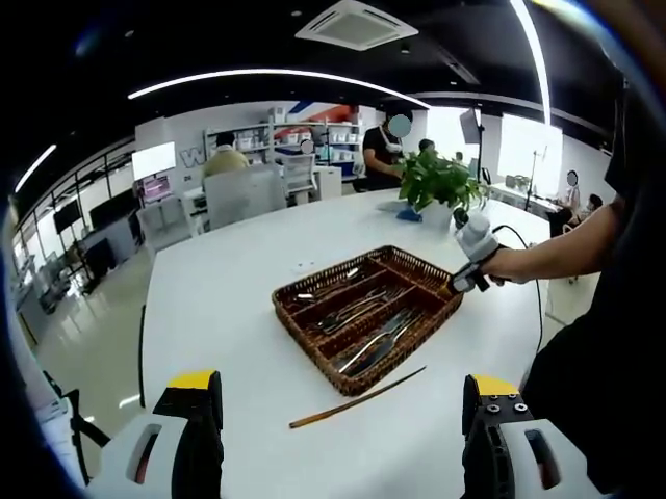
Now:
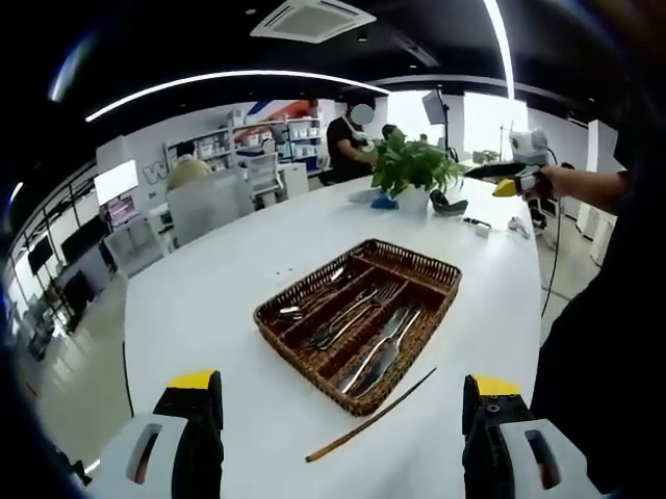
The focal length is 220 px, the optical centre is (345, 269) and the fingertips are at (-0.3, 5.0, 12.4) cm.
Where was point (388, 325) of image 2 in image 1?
[390, 323]
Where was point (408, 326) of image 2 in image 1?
[407, 326]
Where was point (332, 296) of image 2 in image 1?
[344, 289]
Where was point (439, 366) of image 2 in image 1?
[429, 365]
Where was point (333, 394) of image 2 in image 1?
[328, 372]
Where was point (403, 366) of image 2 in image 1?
[395, 359]
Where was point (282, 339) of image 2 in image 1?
[293, 317]
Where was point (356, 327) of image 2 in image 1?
[360, 319]
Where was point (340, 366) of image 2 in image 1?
[340, 350]
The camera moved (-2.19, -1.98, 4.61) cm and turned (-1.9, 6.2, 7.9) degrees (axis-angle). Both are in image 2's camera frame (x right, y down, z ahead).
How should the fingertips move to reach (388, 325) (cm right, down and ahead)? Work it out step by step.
Match in image 1: (390, 323)
Lens distortion: small
With the camera's turn undone = (390, 323) rotated by (1.9, -6.2, -7.9) degrees = (372, 310)
Parallax in x = 372 − 388 = -16 px
Pixels from centre = 372 − 345 = 27 px
Depth = (focal length × move right − pixels from centre × move ahead) ÷ parallax = (220 × (-2.19) − 27 × 4.61) ÷ (-16) = (-481.8 − 124.47) ÷ (-16) = -606.27 ÷ (-16) = 37.9 cm
Right of the camera ≈ 7.7 cm
Down from the camera ≈ 10.0 cm
Offset = (right, down, depth) − fingertips = (7.7, 10.0, 37.9) − (-0.3, 5.0, 12.4) = (8.0, 5.0, 25.5) cm
Between the fingers? no
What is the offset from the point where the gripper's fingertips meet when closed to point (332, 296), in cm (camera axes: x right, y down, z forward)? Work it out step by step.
Match in image 1: (344, 289)
Lens distortion: small
With the camera's turn undone = (344, 289) rotated by (1.9, -6.2, -7.9) degrees = (322, 283)
Parallax in y = 283 − 296 = -13 px
Pixels from centre = 283 − 269 = 14 px
Depth = (focal length × move down − pixels from centre × move ahead) ÷ parallax = (220 × (-1.98) − 14 × 4.61) ÷ (-13) = (-435.6 − 64.54) ÷ (-13) = -500.14 ÷ (-13) = 38.5 cm
Right of the camera = (x − centre x) × depth ÷ focal length = (332 − 345) × 38.5 ÷ 220 = -2.3 cm
Down from the camera = (y − centre y) × depth ÷ focal length = (296 − 269) × 38.5 ÷ 220 = 4.7 cm
Offset = (right, down, depth) − fingertips = (-2.3, 4.7, 38.5) − (-0.3, 5.0, 12.4) = (-2.0, -0.3, 26.1) cm
Between the fingers? no
